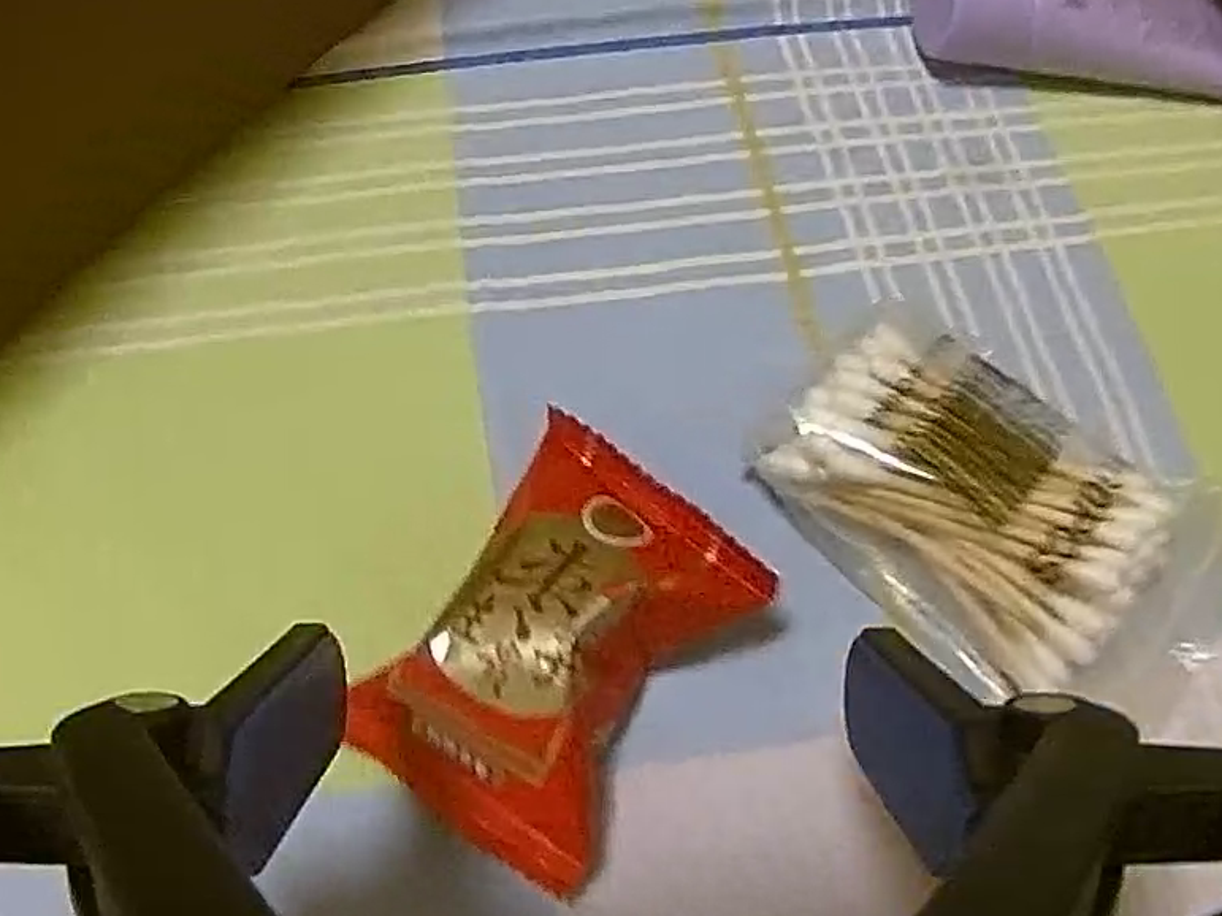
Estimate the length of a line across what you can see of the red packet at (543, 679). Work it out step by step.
True size ~ 6.8 cm
Opposite edges: (443, 819), (676, 495)
Apparent size = sqrt((676 - 443)**2 + (819 - 495)**2) = 399 px
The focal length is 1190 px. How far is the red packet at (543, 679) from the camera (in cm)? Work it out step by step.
Distance = focal length * true size / apparent size = 1190 * 6.8 / 399 = 20.3 cm
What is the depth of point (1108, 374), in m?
0.244
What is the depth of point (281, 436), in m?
0.236
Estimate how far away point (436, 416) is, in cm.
23.9
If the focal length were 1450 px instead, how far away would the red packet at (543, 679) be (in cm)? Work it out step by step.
Distance = focal length * true size / apparent size = 1450 * 6.8 / 399 = 24.7 cm
